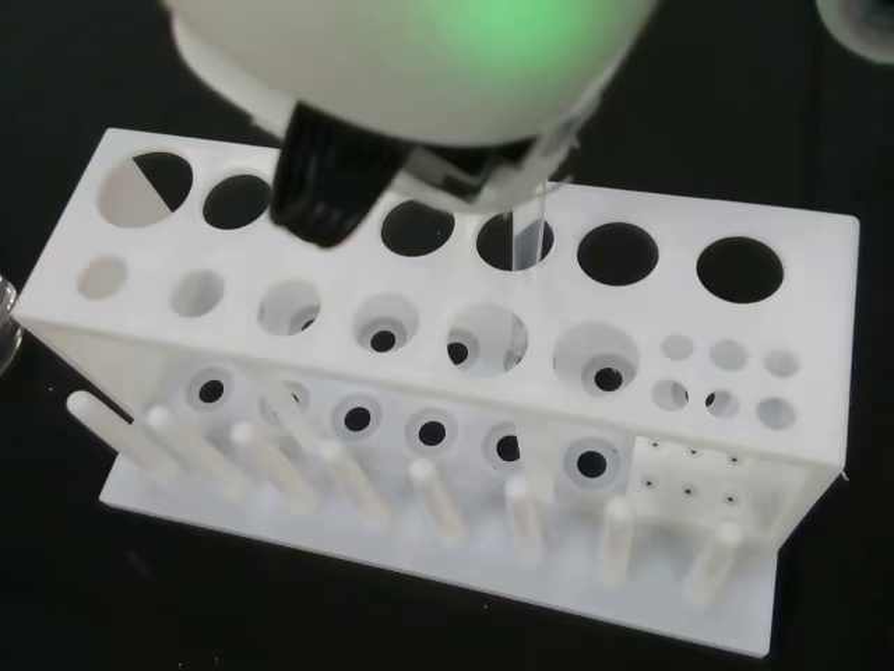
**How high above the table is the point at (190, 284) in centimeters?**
It's 8.4 centimetres up.

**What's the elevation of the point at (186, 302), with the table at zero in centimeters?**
It's 8.1 centimetres up.

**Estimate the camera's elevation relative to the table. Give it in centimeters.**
The camera is at 28.8 centimetres.

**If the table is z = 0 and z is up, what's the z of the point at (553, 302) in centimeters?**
It's 8.6 centimetres up.

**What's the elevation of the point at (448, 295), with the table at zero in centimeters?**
It's 8.7 centimetres up.

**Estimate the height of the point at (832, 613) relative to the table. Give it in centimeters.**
Its height is 0.0 centimetres.

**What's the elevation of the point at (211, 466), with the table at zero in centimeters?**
It's 3.2 centimetres up.

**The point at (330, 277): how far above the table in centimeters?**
It's 8.7 centimetres up.

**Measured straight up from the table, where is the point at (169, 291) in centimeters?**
Its height is 8.7 centimetres.

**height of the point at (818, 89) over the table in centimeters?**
It's 0.0 centimetres up.

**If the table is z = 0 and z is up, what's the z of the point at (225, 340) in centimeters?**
Its height is 8.7 centimetres.

